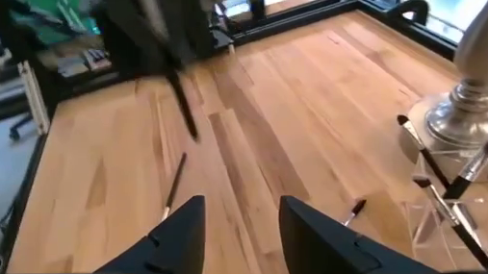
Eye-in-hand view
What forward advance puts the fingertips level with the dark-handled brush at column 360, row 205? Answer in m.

0.217

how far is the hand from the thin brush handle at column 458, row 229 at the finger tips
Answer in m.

0.240

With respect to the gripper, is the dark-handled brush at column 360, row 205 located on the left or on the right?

right

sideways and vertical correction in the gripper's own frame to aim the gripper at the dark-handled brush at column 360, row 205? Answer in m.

0.152 right, 0.123 down

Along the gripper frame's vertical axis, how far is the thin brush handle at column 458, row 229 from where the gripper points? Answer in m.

0.091 down

